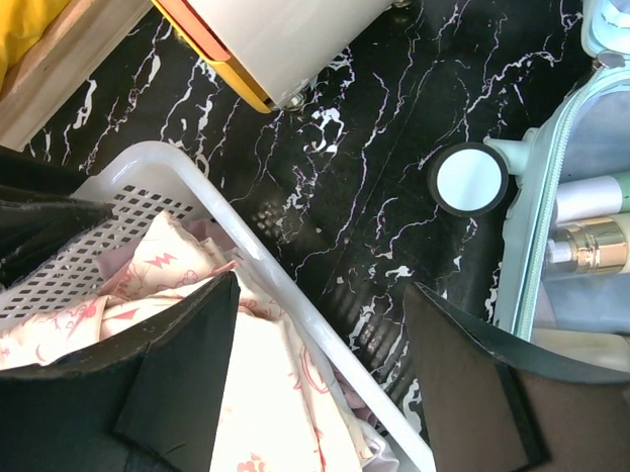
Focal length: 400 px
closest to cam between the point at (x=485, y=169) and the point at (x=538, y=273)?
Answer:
point at (x=538, y=273)
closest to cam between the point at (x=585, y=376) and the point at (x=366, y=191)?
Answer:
point at (x=585, y=376)
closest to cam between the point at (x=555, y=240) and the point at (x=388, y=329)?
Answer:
point at (x=555, y=240)
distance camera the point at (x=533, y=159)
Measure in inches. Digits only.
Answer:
10
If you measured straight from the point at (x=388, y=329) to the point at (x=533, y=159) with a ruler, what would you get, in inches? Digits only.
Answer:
7
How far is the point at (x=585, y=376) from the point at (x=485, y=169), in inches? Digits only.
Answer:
10
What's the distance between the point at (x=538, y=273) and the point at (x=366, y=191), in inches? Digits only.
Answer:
7
